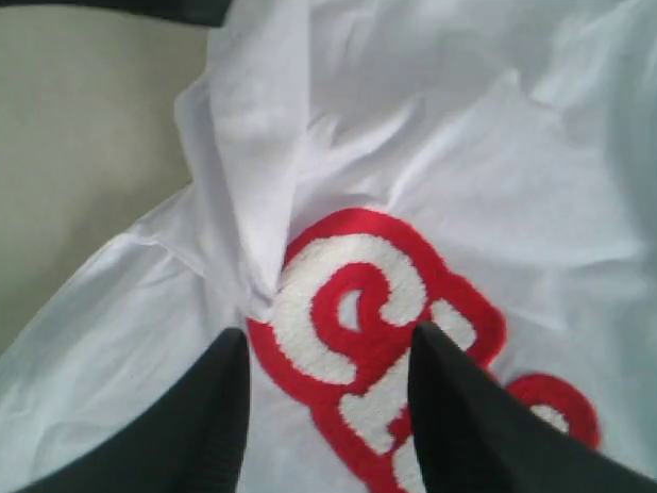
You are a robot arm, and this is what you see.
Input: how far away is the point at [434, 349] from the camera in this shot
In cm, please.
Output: 10.2 cm
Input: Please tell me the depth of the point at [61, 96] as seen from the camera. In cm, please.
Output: 28.3 cm
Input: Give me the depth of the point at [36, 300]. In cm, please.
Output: 25.8 cm
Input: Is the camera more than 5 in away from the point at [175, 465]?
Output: nope
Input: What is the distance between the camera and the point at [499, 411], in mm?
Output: 82 mm
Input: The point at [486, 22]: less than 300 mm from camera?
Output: yep
